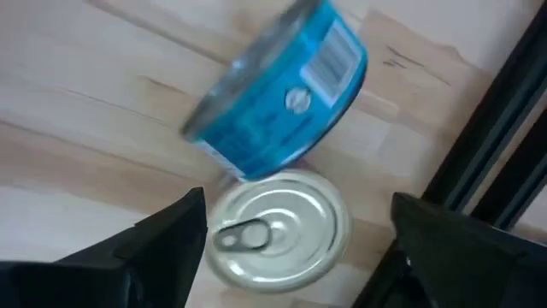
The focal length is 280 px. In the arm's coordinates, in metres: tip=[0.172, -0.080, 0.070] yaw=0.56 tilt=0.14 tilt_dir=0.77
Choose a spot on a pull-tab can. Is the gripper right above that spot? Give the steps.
Pull-tab can: pixel (278, 230)
Spot straight below the gripper: (286, 169)
Offset right in the image ≈ -0.003 m
Offset up in the image ≈ -0.036 m
Image right, in the arm's axes = (cos(yaw), sin(yaw)) = (cos(0.56), sin(0.56)) = (0.847, 0.531)
Image up, in the arm's axes = (-sin(yaw), cos(yaw)) = (-0.531, 0.847)
Move = offset right × image right + offset up × image up = -0.003 × (0.847, 0.531) + (-0.036) × (-0.531, 0.847) = (0.017, -0.032) m
Target = tip + move = (0.172, -0.080) + (0.017, -0.032) = (0.189, -0.112) m
Length of the move = √(0.017² + (-0.032)²) = 0.036 m
Lined up (within 0.02 m)? 0.036 ≥ 0.02, so no
